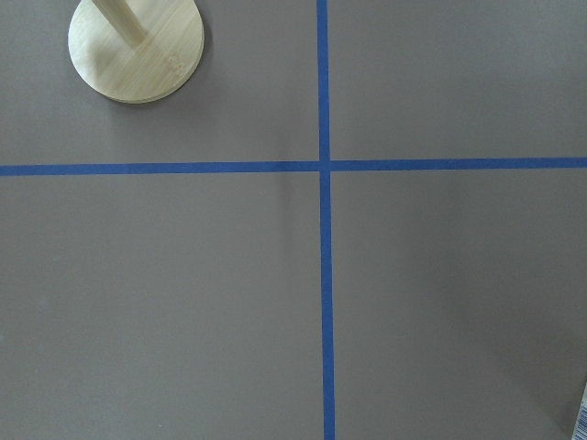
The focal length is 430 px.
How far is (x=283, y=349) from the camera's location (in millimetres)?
390

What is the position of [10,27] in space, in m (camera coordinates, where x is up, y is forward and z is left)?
(0.193, 0.418, 0.280)

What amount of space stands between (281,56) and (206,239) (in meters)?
0.189

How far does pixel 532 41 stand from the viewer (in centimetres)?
40.6

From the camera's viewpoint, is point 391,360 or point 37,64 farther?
point 37,64

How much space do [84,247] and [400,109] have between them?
1.065ft

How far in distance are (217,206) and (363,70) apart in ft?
0.624

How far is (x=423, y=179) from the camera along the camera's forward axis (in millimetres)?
399

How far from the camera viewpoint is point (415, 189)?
0.398 meters

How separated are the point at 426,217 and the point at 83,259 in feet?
1.057

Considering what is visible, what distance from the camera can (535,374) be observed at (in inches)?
15.11

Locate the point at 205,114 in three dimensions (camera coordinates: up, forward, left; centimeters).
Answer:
(10.4, 40.7, 8.4)

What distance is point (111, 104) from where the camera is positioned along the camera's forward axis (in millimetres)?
410

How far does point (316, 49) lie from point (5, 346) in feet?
1.330

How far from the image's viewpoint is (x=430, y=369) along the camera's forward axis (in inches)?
15.21

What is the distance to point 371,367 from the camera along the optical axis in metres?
0.388

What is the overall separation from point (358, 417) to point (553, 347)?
0.188 m

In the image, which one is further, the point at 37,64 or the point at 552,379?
the point at 37,64

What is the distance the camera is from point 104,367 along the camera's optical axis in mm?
393

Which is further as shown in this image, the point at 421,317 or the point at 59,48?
the point at 59,48

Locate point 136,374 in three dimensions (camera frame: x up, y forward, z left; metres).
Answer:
(-0.140, 0.392, 0.145)
